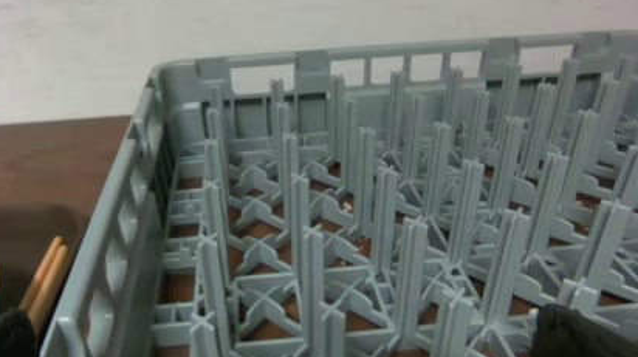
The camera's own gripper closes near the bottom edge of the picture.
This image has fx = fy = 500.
(1) How far in the gripper's pointing direction does the brown tray at (11, 232) lie beyond the fingertips? (Unit: millimeters)
Solution: Approx. 279 mm
(2) From the wrist camera, does the brown tray at (11, 232) show up left or right of the gripper?
Solution: Left
